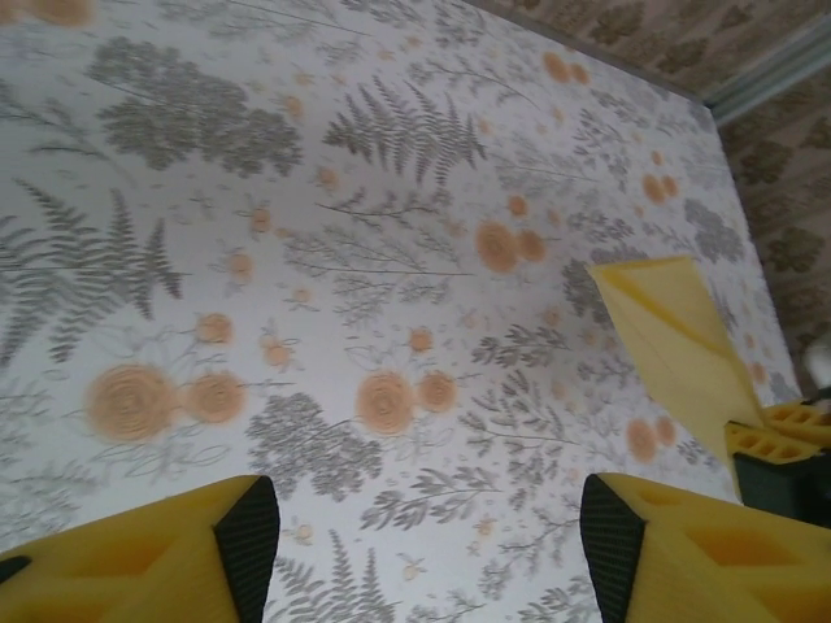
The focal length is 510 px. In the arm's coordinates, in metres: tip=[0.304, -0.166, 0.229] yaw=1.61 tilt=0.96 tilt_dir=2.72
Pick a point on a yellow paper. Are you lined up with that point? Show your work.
Yellow paper: at (662, 308)
Going straight down, the gripper lands at: (210, 506)
Error right in the image ~ 0.200 m
Error up in the image ~ 0.100 m
Image right, in the arm's axes = (cos(yaw), sin(yaw)) = (cos(1.61), sin(1.61)) = (-0.039, 0.999)
Image up, in the arm's axes = (-sin(yaw), cos(yaw)) = (-0.999, -0.039)
Move = error right * image right + error up * image up = 0.200 * (-0.039, 0.999) + 0.100 * (-0.999, -0.039) = (-0.108, 0.196) m
Target = tip + move = (0.304, -0.166) + (-0.108, 0.196) = (0.196, 0.030) m
Distance to move = sqrt((-0.108)**2 + 0.196**2) = 0.224 m
Lined up (within 0.02 m)? 0.224 >= 0.02, so no
